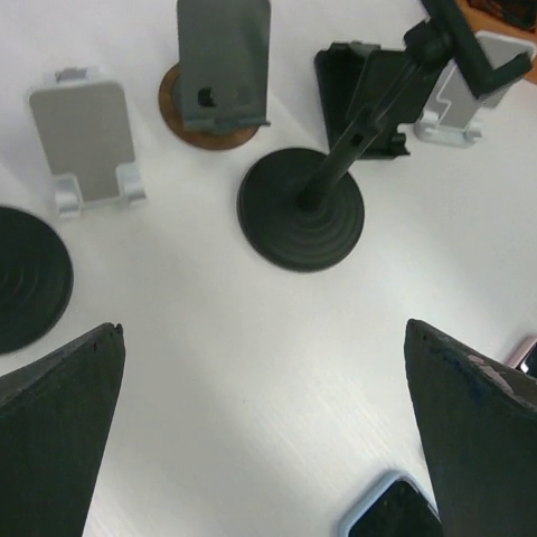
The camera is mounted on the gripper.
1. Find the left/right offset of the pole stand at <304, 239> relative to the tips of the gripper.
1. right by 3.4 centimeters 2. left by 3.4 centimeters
1
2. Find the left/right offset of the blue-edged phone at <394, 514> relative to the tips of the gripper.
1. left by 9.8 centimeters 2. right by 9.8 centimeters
2
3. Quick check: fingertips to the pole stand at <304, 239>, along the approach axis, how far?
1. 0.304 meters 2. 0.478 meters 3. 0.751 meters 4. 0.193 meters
4
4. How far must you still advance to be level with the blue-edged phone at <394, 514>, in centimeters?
0.8 centimeters
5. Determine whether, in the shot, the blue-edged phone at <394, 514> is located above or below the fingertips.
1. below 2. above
1
